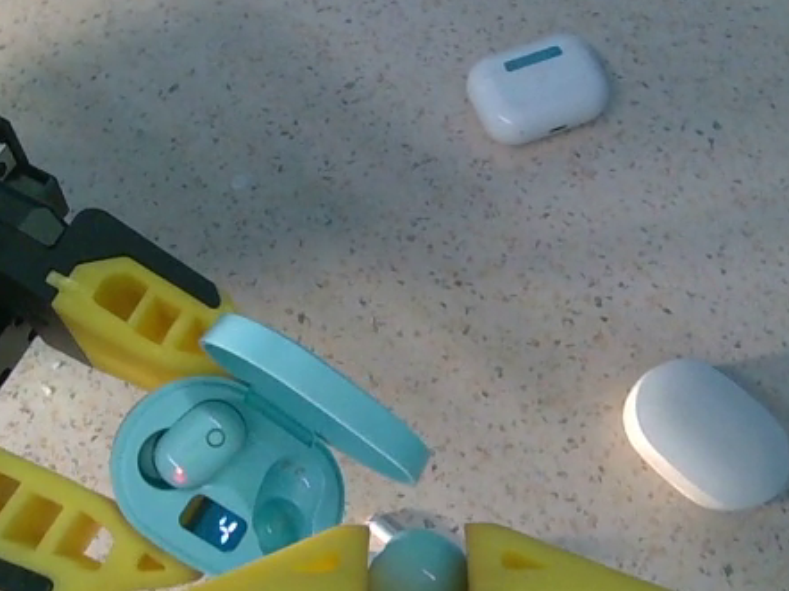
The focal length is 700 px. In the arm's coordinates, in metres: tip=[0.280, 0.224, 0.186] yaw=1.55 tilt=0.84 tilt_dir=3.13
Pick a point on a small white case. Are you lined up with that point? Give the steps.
Small white case: pixel (534, 90)
Where the gripper would land if it went straight down: (418, 561)
Error right in the picture ≈ 0.051 m
Error up in the picture ≈ 0.197 m
Picture right, in the arm's axes = (cos(yaw), sin(yaw)) = (cos(1.55), sin(1.55)) = (0.021, 1.000)
Picture up, in the arm's axes = (-sin(yaw), cos(yaw)) = (-1.000, 0.021)
Move = error right × picture right + error up × picture up = 0.051 × (0.021, 1.000) + 0.197 × (-1.000, 0.021) = (-0.196, 0.055) m
New position = tip + move = (0.280, 0.224) + (-0.196, 0.055) = (0.084, 0.279) m
Distance to move = √((-0.196)² + 0.055²) = 0.204 m
Lined up (within 0.02 m)? 0.204 ≥ 0.02, so no
